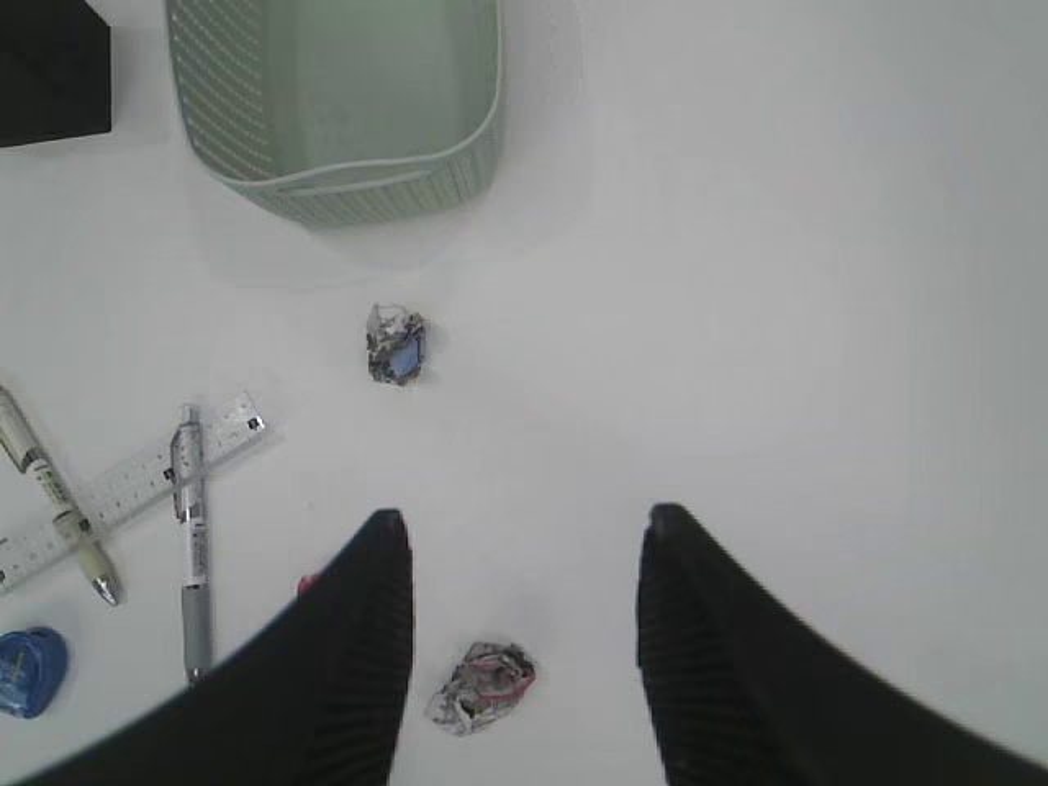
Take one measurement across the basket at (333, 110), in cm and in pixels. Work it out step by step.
Real size: about 15.0 cm
Opposite edges: (182, 112), (501, 112)
Size in pixels = 501 - 182 = 319 px
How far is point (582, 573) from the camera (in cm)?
40.7
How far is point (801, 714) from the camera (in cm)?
6.9
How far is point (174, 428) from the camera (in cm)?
43.8
